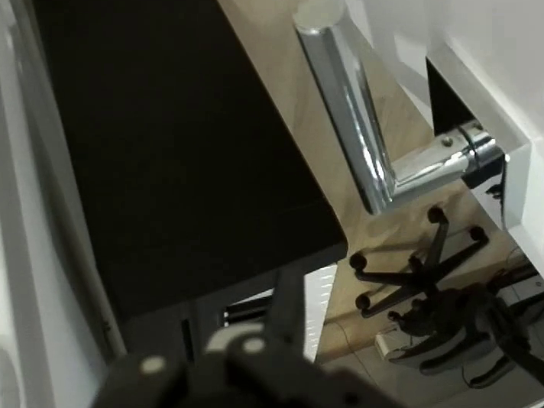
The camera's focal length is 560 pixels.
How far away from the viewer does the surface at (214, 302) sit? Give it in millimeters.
Around 652 mm.

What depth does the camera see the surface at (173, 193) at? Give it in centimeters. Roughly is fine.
Around 72 cm.

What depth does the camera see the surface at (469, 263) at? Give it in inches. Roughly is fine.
Around 103 in.

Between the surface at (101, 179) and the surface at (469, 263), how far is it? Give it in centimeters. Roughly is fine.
Around 225 cm.

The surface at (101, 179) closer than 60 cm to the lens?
No.

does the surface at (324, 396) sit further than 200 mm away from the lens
No.

